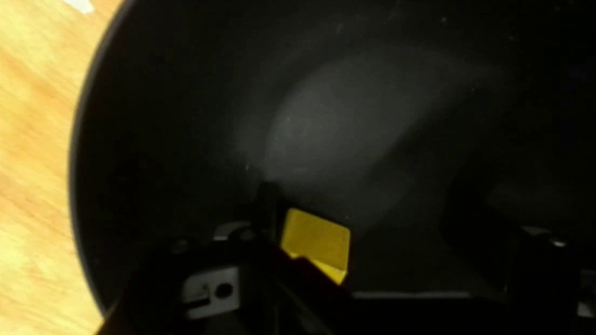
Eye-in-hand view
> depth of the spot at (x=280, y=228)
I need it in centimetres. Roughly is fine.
16
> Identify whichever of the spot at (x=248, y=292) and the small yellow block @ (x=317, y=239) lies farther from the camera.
small yellow block @ (x=317, y=239)
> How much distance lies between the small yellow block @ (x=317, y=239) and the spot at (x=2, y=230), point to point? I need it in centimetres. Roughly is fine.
15
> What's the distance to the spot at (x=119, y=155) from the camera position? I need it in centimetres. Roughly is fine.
11
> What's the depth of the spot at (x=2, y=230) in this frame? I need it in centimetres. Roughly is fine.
18
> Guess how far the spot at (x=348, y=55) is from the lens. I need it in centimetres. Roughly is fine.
14
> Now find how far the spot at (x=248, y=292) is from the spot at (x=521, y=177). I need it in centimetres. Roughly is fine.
11
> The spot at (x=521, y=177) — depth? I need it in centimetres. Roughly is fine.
15
